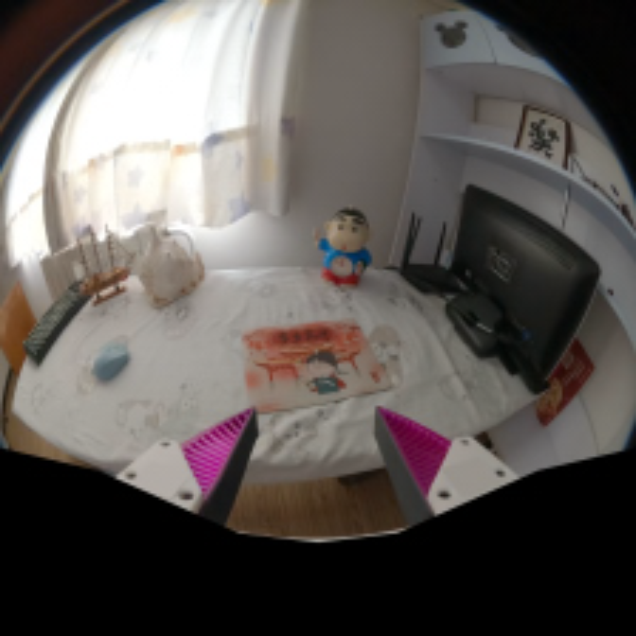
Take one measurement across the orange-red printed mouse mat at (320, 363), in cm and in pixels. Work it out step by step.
Physical size ≈ 26.5 cm
Edges: (244, 372), (377, 357)
Apparent size = √((377 - 244)² + (372 - 357)²) = 134 px
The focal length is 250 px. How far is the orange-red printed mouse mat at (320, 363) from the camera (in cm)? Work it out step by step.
Distance = focal length · physical size / apparent size = 250 · 26.5 / 134 = 49.4 cm
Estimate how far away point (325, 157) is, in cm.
74.0
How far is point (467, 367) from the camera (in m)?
0.500
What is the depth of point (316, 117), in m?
0.640
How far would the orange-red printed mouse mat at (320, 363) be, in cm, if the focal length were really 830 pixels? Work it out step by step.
Distance = focal length · physical size / apparent size = 830 · 26.5 / 134 = 164.1 cm
